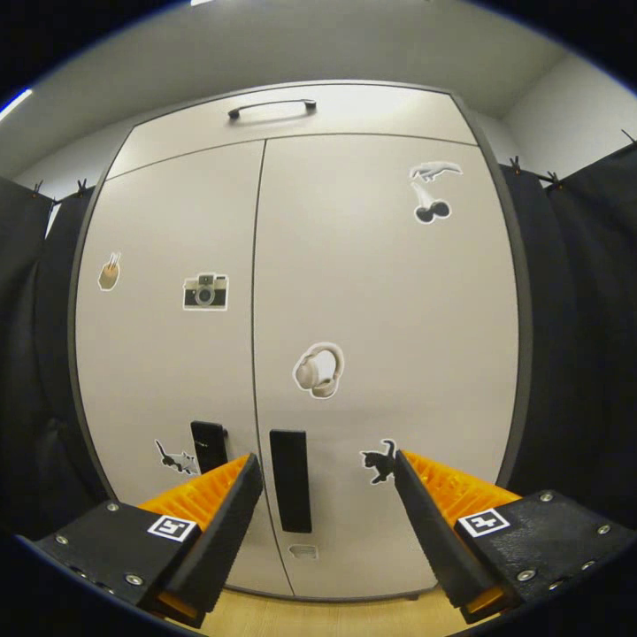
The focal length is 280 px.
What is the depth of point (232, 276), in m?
0.258
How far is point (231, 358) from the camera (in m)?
0.254
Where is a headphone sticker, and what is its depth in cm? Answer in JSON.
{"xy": [316, 379], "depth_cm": 25.0}
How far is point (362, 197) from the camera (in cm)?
25.6
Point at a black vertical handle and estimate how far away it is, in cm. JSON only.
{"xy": [288, 441], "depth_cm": 22.6}
